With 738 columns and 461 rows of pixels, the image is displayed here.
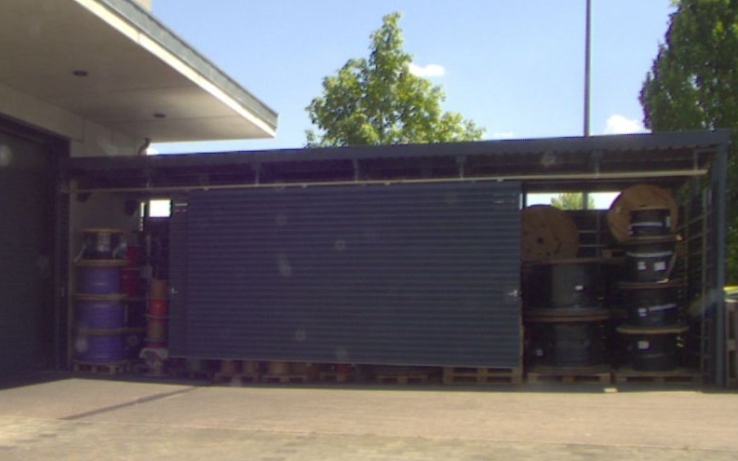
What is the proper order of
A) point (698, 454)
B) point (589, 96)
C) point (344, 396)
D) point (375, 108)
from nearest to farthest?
point (698, 454) < point (344, 396) < point (589, 96) < point (375, 108)

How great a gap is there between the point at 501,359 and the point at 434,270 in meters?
1.63

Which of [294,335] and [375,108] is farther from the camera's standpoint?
[375,108]

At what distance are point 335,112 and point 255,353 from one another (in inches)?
394

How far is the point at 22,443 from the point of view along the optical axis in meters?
8.02

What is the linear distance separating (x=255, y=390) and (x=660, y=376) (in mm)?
5986

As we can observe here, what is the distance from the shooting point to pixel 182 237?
15416mm

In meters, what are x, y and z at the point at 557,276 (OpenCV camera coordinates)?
(2.83, 0.70, 14.79)

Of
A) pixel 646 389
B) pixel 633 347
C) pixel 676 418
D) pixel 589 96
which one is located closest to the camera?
pixel 676 418

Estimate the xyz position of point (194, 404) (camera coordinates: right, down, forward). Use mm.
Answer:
(-2245, 2160, 11538)

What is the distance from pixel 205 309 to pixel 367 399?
3754 millimetres

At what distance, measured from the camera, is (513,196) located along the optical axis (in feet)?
47.5

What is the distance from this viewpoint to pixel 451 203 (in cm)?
1463

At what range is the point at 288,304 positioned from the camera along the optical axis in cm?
1491

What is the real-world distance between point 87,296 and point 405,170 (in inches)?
239

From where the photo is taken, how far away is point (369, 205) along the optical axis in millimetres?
14816

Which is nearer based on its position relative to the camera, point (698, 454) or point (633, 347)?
point (698, 454)

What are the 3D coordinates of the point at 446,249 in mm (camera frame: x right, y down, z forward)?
(1131, 290, 14519)

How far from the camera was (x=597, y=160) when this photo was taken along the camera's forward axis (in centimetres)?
1432

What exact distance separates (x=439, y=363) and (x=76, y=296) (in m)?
6.59

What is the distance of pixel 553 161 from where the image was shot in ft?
50.4

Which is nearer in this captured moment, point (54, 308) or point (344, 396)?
point (344, 396)

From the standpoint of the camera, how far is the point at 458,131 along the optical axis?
22.9 m
